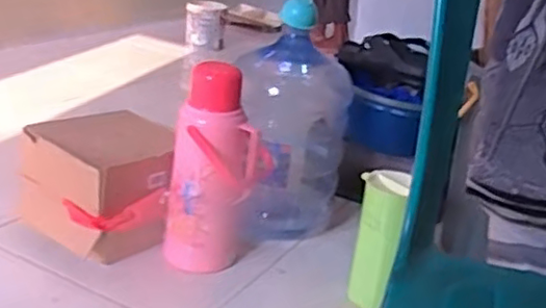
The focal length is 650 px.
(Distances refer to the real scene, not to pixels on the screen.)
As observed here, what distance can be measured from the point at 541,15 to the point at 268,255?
0.85 meters

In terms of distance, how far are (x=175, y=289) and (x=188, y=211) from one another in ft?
0.45

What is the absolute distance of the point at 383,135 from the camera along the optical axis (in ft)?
4.48

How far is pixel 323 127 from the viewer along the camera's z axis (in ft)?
4.47

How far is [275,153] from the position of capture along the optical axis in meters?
1.22

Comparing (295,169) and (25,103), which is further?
(25,103)

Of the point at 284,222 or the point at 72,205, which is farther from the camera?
the point at 284,222

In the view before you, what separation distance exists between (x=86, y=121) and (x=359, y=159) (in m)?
0.57

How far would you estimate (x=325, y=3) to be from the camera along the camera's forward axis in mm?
2879

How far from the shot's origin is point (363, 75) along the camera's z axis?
1463 millimetres

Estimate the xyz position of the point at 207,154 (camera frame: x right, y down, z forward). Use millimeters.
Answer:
(-113, 1, 1130)

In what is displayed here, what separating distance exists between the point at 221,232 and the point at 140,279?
0.16 m

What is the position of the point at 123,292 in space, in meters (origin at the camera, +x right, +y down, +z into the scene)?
(-0.253, 0.234, 1.105)

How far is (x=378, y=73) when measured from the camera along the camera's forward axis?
4.704ft

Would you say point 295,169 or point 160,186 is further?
point 295,169

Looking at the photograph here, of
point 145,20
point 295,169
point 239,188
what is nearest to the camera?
point 239,188

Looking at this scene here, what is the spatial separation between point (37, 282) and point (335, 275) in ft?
1.70

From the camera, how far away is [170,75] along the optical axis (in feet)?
7.26

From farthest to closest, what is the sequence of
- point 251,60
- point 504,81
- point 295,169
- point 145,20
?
point 145,20 → point 295,169 → point 251,60 → point 504,81

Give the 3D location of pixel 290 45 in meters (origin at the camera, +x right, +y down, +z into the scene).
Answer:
(0.034, -0.210, 1.255)

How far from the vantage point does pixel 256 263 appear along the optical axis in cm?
124.1

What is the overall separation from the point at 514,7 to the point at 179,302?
0.78 m

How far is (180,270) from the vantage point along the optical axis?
119.1 centimetres
